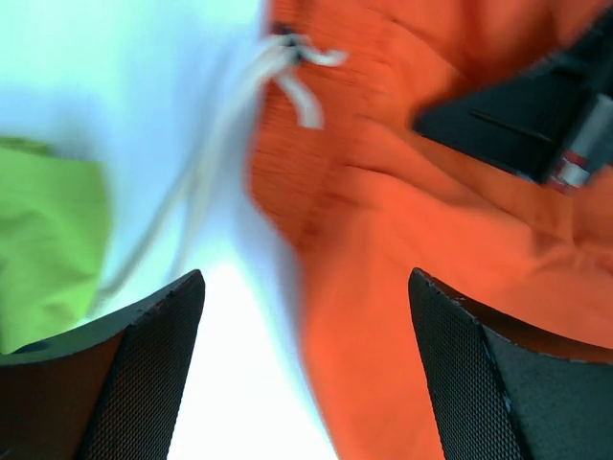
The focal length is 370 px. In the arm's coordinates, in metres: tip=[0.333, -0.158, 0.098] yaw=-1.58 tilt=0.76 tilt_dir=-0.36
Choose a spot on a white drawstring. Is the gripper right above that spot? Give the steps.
White drawstring: pixel (286, 71)
Spot straight below the gripper: (253, 236)
Error right in the picture ~ 0.020 m
Error up in the picture ~ 0.095 m
Picture right, in the arm's axes = (cos(yaw), sin(yaw)) = (cos(-1.58), sin(-1.58)) = (-0.009, -1.000)
Picture up, in the arm's axes = (-sin(yaw), cos(yaw)) = (1.000, -0.009)
Move = error right * picture right + error up * picture up = 0.020 * (-0.009, -1.000) + 0.095 * (1.000, -0.009) = (0.095, -0.021) m
Target = tip + move = (0.333, -0.158) + (0.095, -0.021) = (0.428, -0.179) m
Length of the move = sqrt(0.095**2 + (-0.021)**2) = 0.097 m
Lined up (within 0.02 m)? 0.097 >= 0.02, so no
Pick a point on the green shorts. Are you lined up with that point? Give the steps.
Green shorts: pixel (48, 240)
Spot straight below the gripper: (253, 236)
Error right in the picture ~ -0.103 m
Error up in the picture ~ 0.009 m
Picture right, in the arm's axes = (cos(yaw), sin(yaw)) = (cos(-1.58), sin(-1.58)) = (-0.009, -1.000)
Picture up, in the arm's axes = (-sin(yaw), cos(yaw)) = (1.000, -0.009)
Move = error right * picture right + error up * picture up = -0.103 * (-0.009, -1.000) + 0.009 * (1.000, -0.009) = (0.010, 0.103) m
Target = tip + move = (0.333, -0.158) + (0.010, 0.103) = (0.343, -0.055) m
Length of the move = sqrt(0.010**2 + 0.103**2) = 0.103 m
Lined up (within 0.02 m)? 0.103 >= 0.02, so no
